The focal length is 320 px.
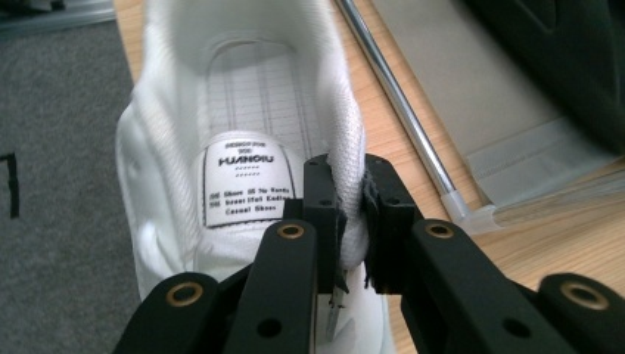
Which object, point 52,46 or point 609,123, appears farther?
point 52,46

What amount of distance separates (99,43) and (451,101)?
1.026 meters

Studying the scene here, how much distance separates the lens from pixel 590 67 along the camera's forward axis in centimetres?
20.6

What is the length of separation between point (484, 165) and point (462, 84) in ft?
0.203

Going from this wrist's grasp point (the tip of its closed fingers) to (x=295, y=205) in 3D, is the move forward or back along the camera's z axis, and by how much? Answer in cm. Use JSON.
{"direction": "back", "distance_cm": 2.1}

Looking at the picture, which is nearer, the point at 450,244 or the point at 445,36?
the point at 450,244

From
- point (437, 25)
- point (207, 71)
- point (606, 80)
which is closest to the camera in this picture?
point (207, 71)

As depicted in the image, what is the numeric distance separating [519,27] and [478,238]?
15.4 cm

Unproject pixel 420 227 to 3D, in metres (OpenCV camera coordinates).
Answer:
(0.025, 0.012, 0.075)

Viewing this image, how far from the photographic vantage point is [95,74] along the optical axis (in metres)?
0.868

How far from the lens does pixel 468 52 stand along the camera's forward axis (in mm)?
239

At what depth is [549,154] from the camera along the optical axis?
22.0cm

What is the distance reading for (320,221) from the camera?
0.080m

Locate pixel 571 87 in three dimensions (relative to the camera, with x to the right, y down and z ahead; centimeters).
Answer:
(17.6, -6.1, 21.6)

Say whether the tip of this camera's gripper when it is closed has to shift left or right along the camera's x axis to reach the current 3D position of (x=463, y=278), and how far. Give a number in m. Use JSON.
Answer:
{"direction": "right", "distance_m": 0.018}

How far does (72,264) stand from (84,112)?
38.8cm

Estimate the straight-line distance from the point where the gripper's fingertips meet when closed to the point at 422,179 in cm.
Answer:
10.9

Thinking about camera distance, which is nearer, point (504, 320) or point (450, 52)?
point (504, 320)

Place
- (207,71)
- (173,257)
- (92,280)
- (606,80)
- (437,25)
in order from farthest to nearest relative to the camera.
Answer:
(92,280) > (437,25) > (606,80) > (207,71) > (173,257)

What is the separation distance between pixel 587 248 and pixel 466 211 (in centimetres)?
9.6

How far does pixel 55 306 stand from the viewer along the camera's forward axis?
2.285ft

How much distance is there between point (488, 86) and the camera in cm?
23.1

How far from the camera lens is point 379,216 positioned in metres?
0.081

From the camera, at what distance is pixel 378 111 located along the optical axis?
21.2 cm

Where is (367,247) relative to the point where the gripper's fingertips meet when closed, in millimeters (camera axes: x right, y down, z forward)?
(6, 18, -21)

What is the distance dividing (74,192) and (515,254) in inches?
35.79

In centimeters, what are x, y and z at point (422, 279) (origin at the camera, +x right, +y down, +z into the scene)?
(2.5, 2.3, 7.2)
